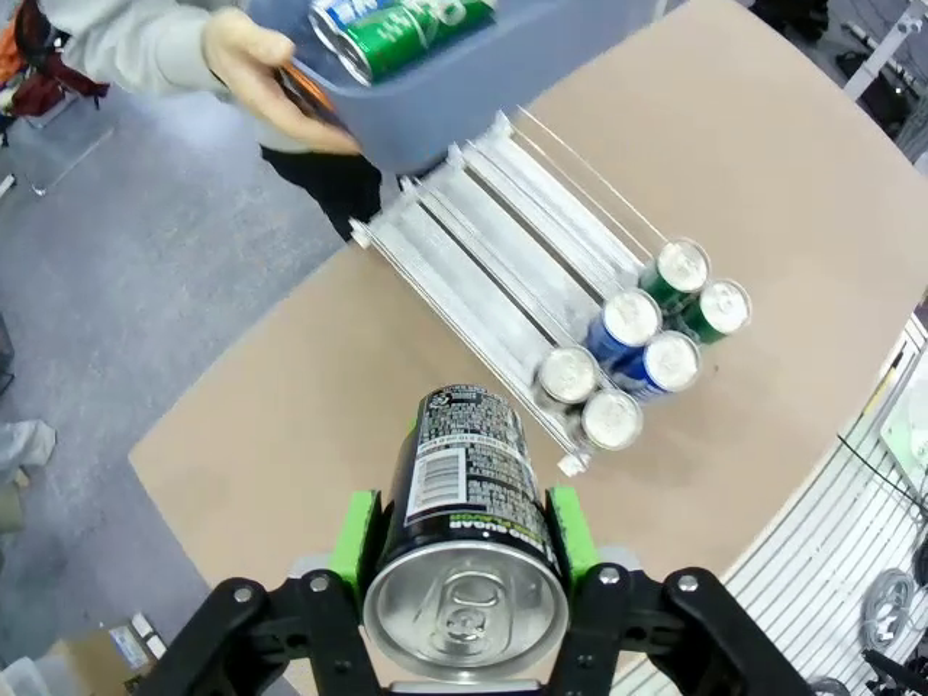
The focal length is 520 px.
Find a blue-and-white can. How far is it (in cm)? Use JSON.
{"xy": [627, 322], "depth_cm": 43.7}
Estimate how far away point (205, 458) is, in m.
0.57
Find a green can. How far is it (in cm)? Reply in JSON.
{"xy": [719, 312], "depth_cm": 43.3}
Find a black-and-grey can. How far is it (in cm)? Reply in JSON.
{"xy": [466, 602], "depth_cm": 11.1}
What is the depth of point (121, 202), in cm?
166.5
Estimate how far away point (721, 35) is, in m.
0.66
